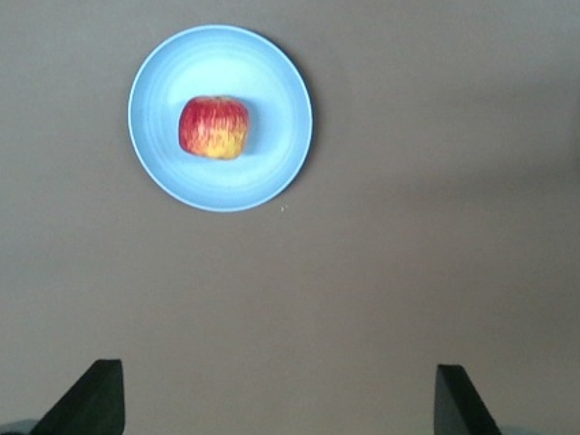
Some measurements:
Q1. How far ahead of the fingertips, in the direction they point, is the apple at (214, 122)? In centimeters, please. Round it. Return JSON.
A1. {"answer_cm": 36}

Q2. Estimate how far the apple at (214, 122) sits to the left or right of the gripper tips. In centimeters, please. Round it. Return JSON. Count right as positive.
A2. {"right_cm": -9}

